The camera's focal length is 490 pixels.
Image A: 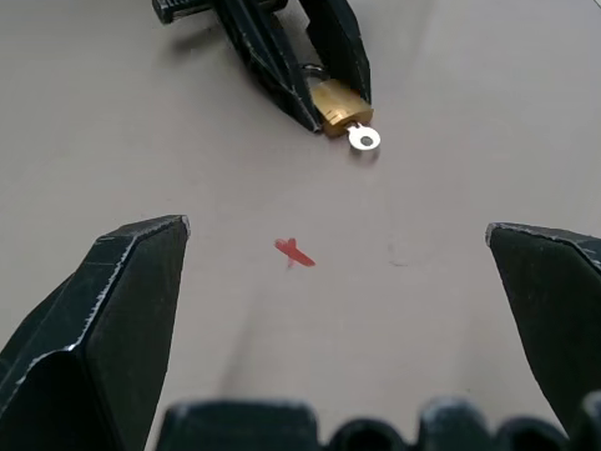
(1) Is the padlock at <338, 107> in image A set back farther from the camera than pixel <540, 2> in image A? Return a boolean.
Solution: False
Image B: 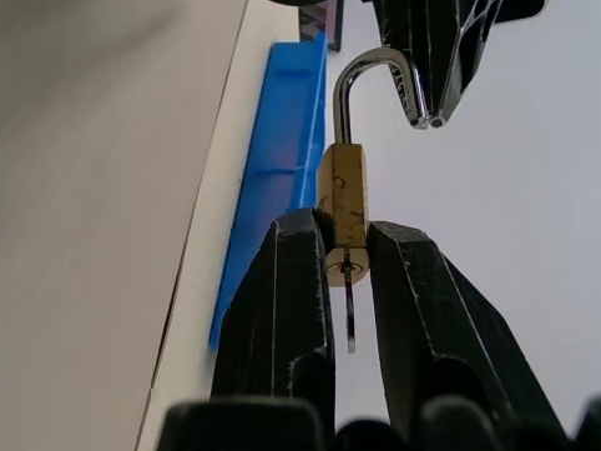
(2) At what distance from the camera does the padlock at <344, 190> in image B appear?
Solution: 10.2 centimeters.
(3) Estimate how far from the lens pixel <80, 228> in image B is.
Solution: 18.1 centimeters.
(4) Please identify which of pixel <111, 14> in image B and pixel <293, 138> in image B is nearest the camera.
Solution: Pixel <111, 14> in image B.
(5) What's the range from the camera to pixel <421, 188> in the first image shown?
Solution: 19.6 centimeters.
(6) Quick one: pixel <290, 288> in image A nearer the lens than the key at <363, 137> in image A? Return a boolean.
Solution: True
